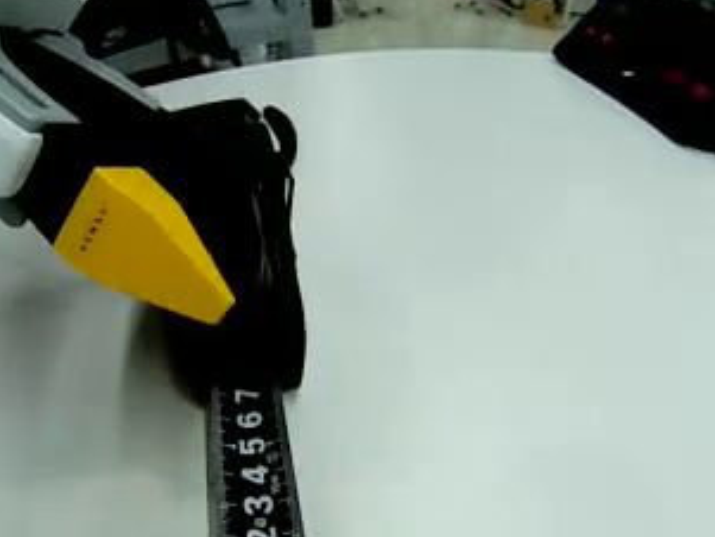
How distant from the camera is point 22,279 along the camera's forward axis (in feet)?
0.70

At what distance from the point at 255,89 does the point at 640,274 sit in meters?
0.34

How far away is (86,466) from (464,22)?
147.08 inches

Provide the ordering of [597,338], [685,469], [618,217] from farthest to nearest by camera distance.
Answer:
[618,217], [597,338], [685,469]

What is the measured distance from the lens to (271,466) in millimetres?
130

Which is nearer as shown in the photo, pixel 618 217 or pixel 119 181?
pixel 119 181

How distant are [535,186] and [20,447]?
10.88 inches

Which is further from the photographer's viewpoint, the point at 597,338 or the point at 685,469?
the point at 597,338

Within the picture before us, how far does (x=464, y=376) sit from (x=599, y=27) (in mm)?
463

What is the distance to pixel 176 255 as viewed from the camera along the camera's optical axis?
131 millimetres

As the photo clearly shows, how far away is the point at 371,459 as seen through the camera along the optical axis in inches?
5.85

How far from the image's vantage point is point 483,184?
0.875ft

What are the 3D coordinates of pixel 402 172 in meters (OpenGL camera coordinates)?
(0.026, 0.053, -0.273)

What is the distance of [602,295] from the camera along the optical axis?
0.674 ft

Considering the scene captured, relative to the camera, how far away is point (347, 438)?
0.15 meters

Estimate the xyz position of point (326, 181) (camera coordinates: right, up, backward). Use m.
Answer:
(-0.016, 0.046, -0.266)

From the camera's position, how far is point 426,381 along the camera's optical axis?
17.1cm

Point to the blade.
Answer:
(257,509)
